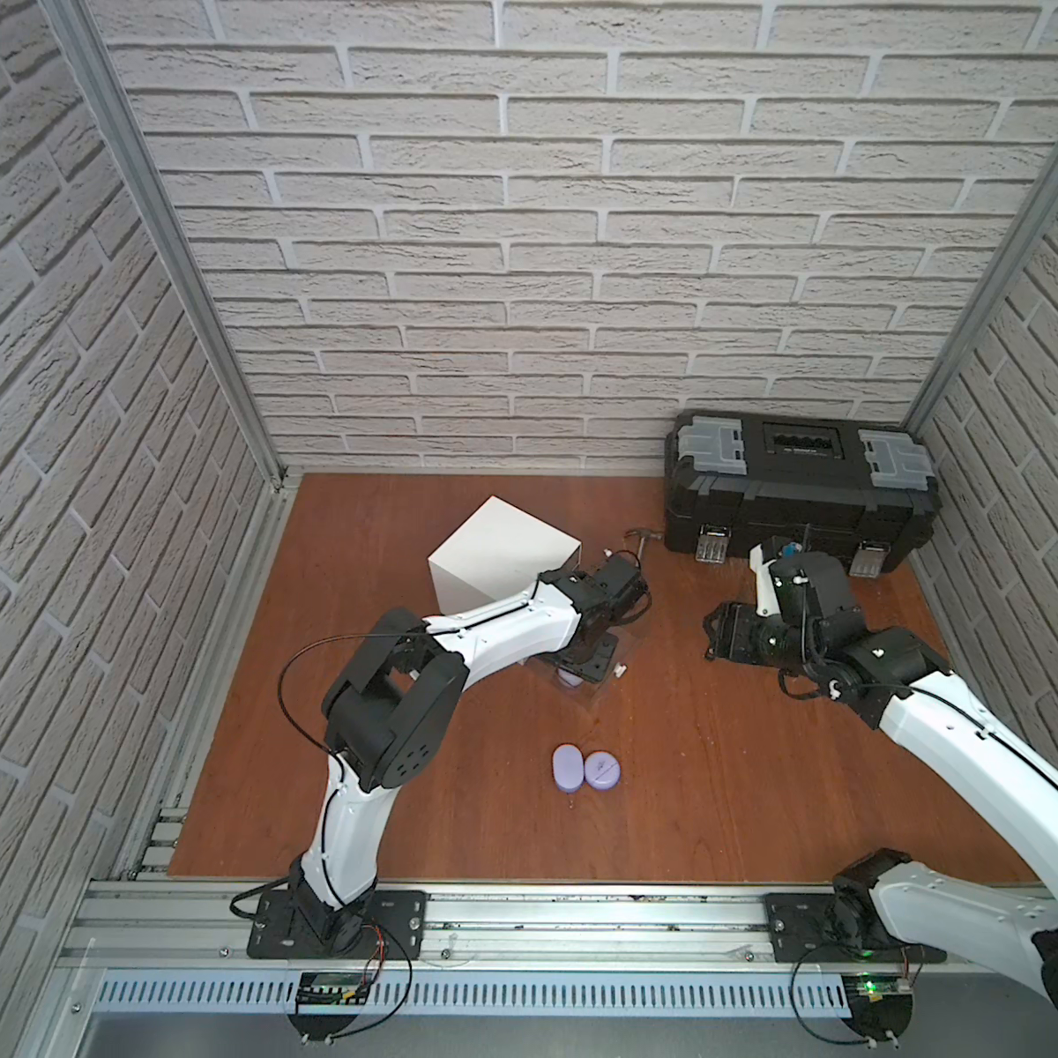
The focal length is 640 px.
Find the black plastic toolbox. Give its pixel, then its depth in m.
(743, 484), 0.981 m
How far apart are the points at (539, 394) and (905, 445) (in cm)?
61.0
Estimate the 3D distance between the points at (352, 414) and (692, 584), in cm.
67.7
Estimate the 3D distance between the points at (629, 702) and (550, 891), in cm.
27.1
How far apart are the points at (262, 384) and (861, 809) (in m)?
1.15
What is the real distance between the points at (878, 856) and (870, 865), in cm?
2.0
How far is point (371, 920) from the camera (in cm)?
75.4
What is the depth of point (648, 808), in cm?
85.3
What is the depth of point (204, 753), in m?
0.90
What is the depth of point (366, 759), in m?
0.52
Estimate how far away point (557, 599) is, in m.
0.67
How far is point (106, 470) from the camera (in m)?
0.79
